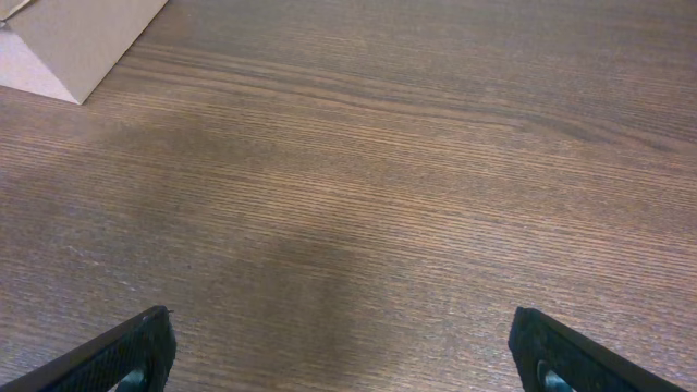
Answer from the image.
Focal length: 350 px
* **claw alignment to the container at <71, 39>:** left 0.18m, up 0.07m
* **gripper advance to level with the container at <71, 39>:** 0.17m
